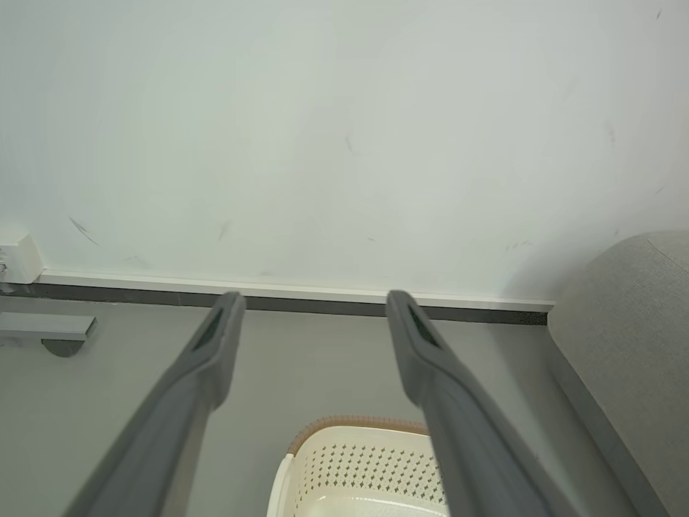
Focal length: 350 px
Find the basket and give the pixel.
[364, 467]
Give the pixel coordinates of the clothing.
I don't see any clothing in this image.
